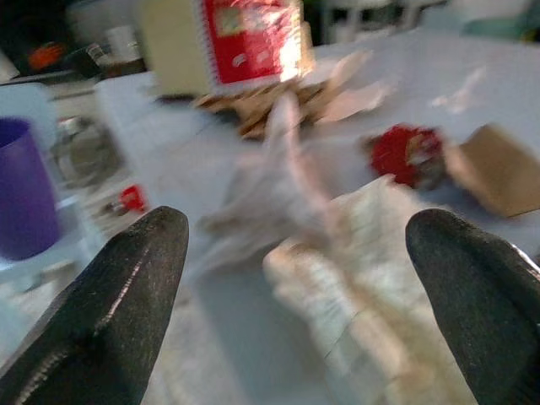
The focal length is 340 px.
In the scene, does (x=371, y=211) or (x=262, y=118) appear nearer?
(x=371, y=211)

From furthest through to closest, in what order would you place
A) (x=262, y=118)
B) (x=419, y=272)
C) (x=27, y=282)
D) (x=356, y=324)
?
1. (x=27, y=282)
2. (x=262, y=118)
3. (x=356, y=324)
4. (x=419, y=272)

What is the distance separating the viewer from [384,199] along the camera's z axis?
179 millimetres

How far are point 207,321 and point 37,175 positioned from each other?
0.913 m

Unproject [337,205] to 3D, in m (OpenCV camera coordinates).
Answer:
(0.038, 0.004, 0.194)

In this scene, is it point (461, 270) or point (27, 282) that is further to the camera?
point (27, 282)

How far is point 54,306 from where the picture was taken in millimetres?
61

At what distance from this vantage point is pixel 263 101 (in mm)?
354

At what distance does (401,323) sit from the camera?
0.127m

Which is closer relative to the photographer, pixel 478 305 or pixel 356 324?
pixel 478 305

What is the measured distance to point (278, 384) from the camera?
0.456 feet

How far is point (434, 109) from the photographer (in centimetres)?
39.2

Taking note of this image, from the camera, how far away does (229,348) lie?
0.509 feet

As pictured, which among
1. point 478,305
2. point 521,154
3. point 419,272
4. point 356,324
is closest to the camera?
point 478,305

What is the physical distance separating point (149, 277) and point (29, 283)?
121.8 cm

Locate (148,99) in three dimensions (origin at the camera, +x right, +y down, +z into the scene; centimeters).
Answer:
(-15.5, -12.6, 43.9)

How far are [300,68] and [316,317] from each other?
325 millimetres

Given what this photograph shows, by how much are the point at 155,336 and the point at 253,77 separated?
346 mm

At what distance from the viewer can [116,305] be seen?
60 millimetres

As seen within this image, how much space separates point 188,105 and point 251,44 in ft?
0.344

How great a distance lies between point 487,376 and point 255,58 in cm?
36.2

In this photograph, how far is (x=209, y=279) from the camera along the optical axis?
0.189 m

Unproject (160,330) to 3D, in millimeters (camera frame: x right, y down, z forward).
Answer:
(-25, 30, 78)
